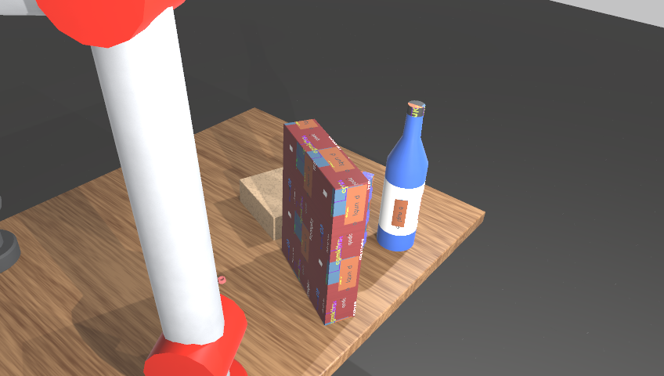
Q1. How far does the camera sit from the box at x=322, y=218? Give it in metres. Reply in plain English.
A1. Somewhere near 0.864 m.

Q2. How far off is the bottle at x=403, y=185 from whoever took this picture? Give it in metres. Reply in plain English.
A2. 1.035 m, roughly.

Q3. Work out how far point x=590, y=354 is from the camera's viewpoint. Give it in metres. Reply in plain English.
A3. It's about 1.746 m away.

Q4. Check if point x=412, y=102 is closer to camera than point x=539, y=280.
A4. Yep.

